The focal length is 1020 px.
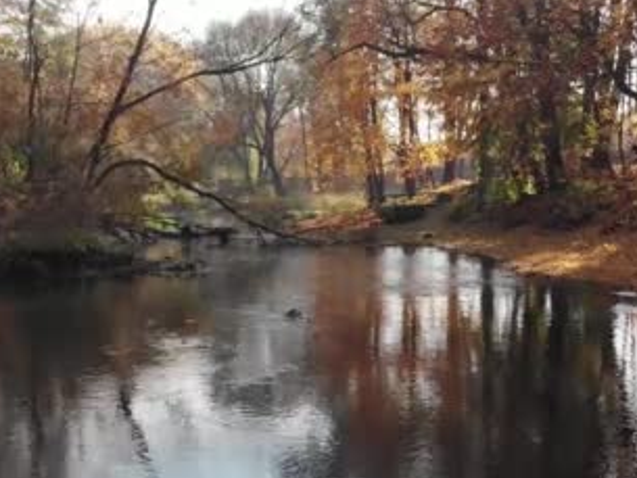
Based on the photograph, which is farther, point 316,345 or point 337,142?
point 337,142

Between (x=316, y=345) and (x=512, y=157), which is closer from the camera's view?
(x=316, y=345)

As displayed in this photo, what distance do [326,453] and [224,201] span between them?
21.9 meters

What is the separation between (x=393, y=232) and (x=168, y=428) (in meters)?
27.1

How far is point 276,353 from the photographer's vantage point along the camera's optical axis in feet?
49.5

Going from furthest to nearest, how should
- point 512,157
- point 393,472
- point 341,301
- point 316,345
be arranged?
point 512,157 > point 341,301 > point 316,345 > point 393,472

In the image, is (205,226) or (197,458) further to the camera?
(205,226)

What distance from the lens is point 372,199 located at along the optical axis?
51.6 metres

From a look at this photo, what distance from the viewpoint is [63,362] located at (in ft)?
48.8

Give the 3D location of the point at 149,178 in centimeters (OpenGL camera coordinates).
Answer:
(-529, 190, -3172)

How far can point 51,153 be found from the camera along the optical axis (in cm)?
3127

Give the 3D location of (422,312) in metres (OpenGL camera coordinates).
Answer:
(1.90, -1.33, -18.57)

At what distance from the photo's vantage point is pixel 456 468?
9.15 metres

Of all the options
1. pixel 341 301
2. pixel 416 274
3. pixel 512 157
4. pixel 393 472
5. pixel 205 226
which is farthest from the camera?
pixel 205 226

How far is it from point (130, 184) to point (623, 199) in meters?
14.4

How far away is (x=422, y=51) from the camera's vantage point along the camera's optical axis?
70.2 ft

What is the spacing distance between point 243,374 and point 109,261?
14.8 m

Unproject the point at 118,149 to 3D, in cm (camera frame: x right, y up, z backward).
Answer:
(-715, 321, -3610)

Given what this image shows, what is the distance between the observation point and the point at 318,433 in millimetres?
10624

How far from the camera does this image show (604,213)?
92.7 ft

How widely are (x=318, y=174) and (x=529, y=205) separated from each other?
28.4 metres

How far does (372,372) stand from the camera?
44.2ft

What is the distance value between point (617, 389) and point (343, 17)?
20253 millimetres
